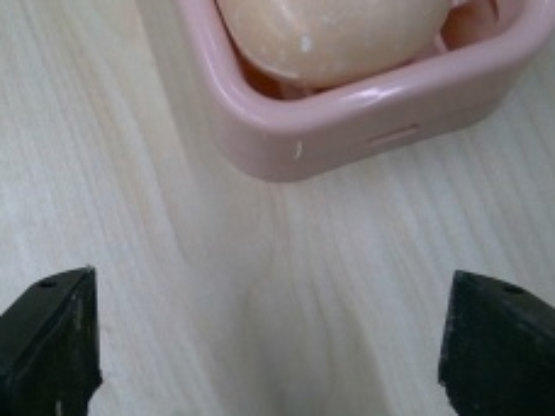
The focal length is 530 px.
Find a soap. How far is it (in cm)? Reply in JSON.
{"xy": [329, 13], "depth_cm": 11.3}
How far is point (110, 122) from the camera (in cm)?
15.9
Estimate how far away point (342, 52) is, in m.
0.116
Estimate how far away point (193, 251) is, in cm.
15.2
